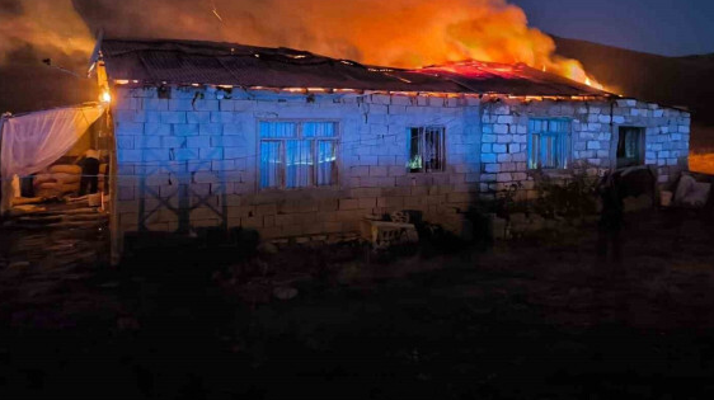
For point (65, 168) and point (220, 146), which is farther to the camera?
point (65, 168)

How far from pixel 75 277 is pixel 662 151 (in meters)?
15.0

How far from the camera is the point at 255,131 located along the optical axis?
451 inches

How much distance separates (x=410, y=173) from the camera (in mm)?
13270

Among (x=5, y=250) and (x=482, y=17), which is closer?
(x=5, y=250)

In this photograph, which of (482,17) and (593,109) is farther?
(482,17)

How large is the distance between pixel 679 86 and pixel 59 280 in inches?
2502

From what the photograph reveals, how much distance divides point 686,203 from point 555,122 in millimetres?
4172

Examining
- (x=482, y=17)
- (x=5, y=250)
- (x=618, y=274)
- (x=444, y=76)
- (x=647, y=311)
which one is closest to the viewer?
(x=647, y=311)

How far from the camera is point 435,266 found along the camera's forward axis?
1049 centimetres

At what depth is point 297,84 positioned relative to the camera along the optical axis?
11.5 metres

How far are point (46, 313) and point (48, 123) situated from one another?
6.53m

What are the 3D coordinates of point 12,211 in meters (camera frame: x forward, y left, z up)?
(15.15, 8.52, -0.28)

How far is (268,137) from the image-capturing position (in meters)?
11.7

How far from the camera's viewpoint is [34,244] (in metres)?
12.2

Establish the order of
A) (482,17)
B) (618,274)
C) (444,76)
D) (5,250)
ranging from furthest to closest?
(482,17) → (444,76) → (5,250) → (618,274)

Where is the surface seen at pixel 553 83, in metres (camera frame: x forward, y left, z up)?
(16.33, -5.33, 3.17)

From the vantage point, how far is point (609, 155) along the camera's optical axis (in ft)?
51.7

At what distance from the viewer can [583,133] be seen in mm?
15283

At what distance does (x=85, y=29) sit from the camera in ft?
114

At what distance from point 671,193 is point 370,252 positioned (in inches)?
374

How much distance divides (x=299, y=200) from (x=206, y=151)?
2.04 meters

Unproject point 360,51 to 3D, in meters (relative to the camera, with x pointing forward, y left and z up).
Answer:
(31.73, -0.17, 7.78)
